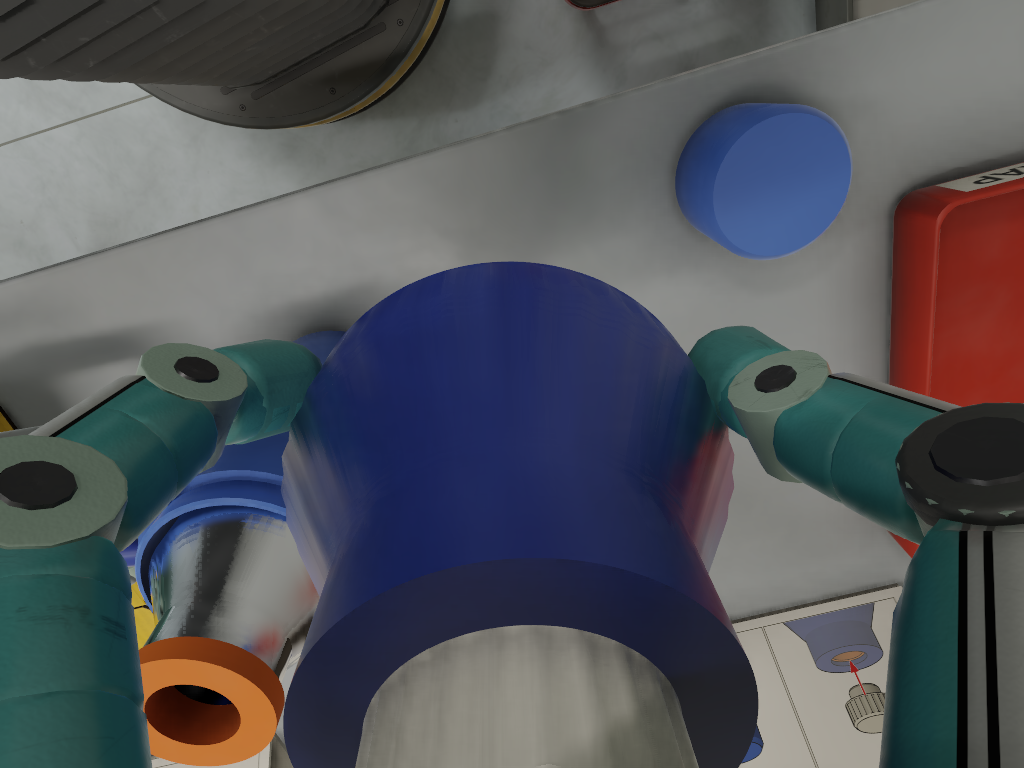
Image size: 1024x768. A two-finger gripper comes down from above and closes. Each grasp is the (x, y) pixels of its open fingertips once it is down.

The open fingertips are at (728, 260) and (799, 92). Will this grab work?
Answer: Yes

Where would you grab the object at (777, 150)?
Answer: [[716, 262], [794, 84]]

